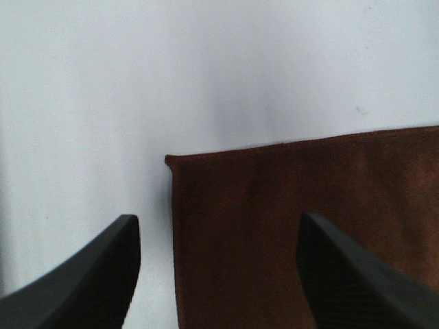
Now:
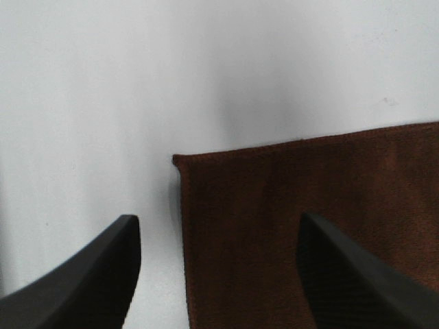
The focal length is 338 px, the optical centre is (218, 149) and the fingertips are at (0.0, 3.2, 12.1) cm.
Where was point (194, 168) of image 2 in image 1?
[185, 168]
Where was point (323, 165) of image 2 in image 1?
[301, 166]
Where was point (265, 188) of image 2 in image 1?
[249, 186]
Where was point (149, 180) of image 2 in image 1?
[143, 179]
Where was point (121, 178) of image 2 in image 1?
[118, 177]
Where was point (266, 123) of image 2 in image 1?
[251, 127]
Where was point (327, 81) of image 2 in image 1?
[307, 91]
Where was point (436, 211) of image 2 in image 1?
[402, 209]
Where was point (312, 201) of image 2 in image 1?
[291, 199]
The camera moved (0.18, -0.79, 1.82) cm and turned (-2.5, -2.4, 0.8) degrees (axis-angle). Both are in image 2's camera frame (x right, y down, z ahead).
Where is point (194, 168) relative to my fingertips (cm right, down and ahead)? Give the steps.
Match in image 1: (185, 168)
Lens distortion: small
Without the rotation = (185, 168) rotated by (2.5, 2.4, -0.8) degrees = (199, 154)
Shift in y = 154 − 168 = -14 px
Pixels from centre = 154 − 149 = 5 px
Depth = (focal length × move down − pixels from centre × move ahead) ÷ shift = (338 × (-0.79) − 5 × 1.82) ÷ (-14) = (-267.02 − 9.1) ÷ (-14) = -276.12 ÷ (-14) = 19.7 cm
Right of the camera = (x − centre x) × depth ÷ focal length = (194 − 218) × 19.7 ÷ 338 = -1.4 cm
Down from the camera = (y − centre y) × depth ÷ focal length = (168 − 149) × 19.7 ÷ 338 = 1.1 cm
From the fingertips = (right, down, depth) − fingertips = (-1.4, 1.1, 19.7) − (0.0, 3.2, 12.1) = (-1.4, -2.1, 7.6) cm
Between the fingers? no
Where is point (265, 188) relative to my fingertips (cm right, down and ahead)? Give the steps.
Match in image 1: (249, 186)
Lens distortion: small
Without the rotation = (249, 186) rotated by (2.5, 2.4, -0.8) degrees = (264, 171)
Shift in y = 171 − 188 = -17 px
Pixels from centre = 171 − 149 = 22 px
Depth = (focal length × move down − pixels from centre × move ahead) ÷ shift = (338 × (-0.79) − 22 × 1.82) ÷ (-17) = (-267.02 − 40.04) ÷ (-17) = -307.06 ÷ (-17) = 18.1 cm
Right of the camera = (x − centre x) × depth ÷ focal length = (265 − 218) × 18.1 ÷ 338 = 2.5 cm
Down from the camera = (y − centre y) × depth ÷ focal length = (188 − 149) × 18.1 ÷ 338 = 2.1 cm
From the fingertips = (right, down, depth) − fingertips = (2.5, 2.1, 18.1) − (0.0, 3.2, 12.1) = (2.5, -1.1, 6.0) cm
Between the fingers? no
